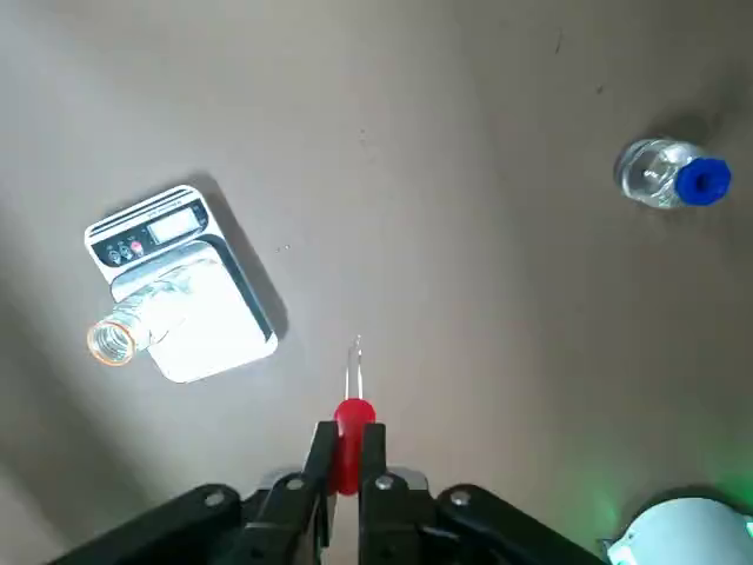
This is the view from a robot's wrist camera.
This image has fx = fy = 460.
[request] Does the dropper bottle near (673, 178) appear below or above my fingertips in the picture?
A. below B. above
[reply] B
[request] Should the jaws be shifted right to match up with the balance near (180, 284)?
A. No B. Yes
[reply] A
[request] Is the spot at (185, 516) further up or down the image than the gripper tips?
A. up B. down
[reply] B
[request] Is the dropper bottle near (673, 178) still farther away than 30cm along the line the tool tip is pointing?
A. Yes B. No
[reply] B
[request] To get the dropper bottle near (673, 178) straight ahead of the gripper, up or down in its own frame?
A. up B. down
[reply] A
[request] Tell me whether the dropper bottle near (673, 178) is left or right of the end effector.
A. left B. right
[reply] B
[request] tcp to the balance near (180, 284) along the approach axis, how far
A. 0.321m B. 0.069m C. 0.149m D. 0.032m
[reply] A
